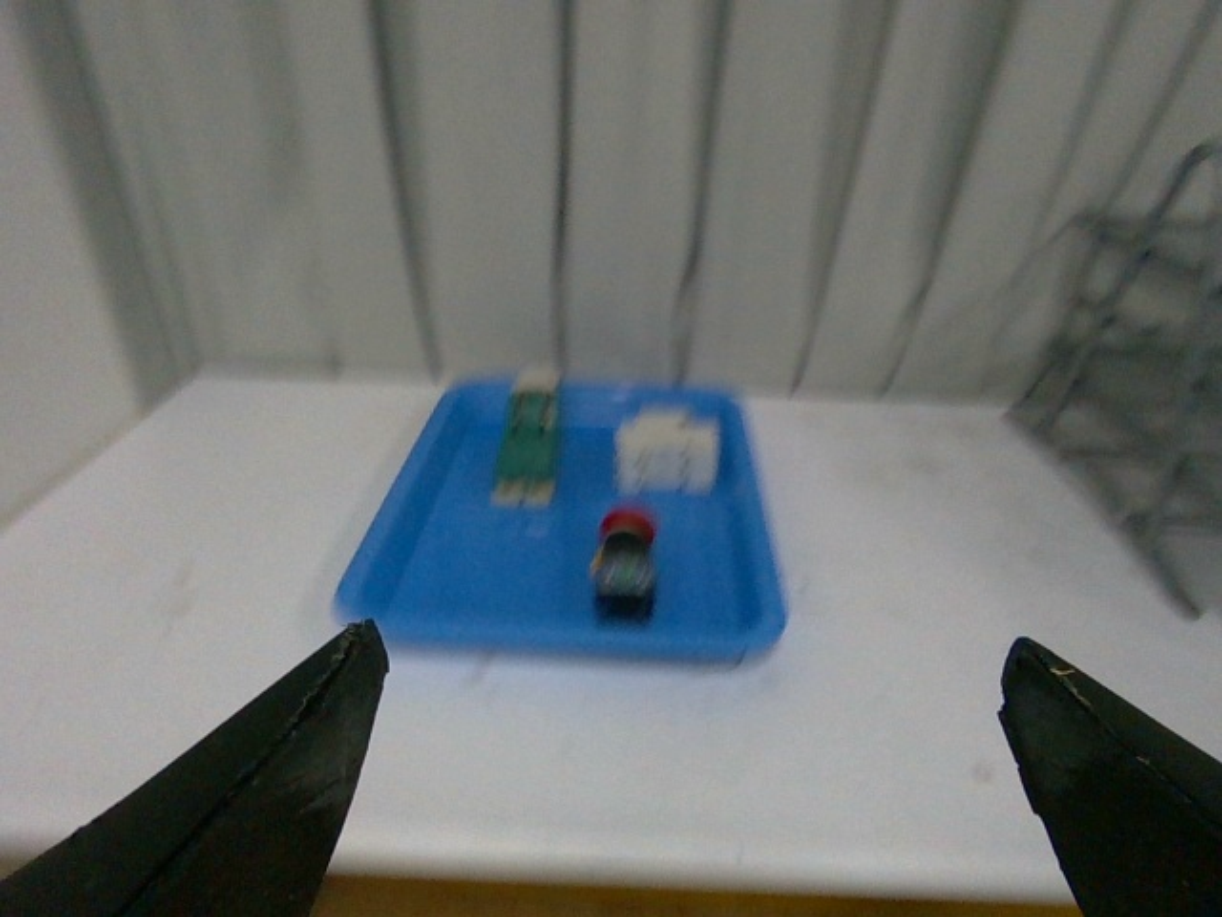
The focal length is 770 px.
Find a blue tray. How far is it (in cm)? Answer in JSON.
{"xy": [451, 568], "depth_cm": 50.9}
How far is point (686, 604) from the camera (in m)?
0.48
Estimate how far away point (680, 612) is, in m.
0.47
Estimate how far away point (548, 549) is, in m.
0.53
